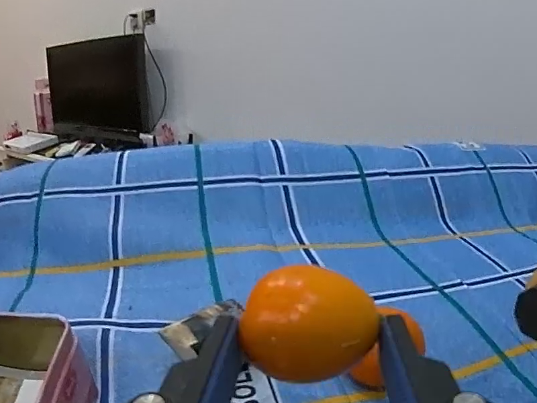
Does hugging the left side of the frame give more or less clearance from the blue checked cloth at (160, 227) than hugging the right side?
less
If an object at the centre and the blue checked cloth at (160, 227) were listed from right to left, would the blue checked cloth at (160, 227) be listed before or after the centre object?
after
